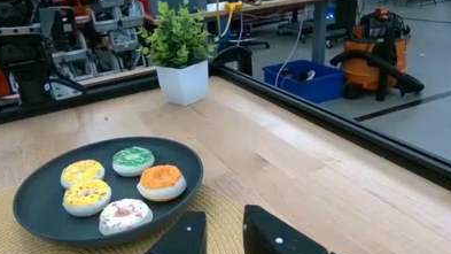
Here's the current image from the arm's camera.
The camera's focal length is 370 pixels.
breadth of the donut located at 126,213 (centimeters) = 4.5
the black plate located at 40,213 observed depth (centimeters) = 37.1
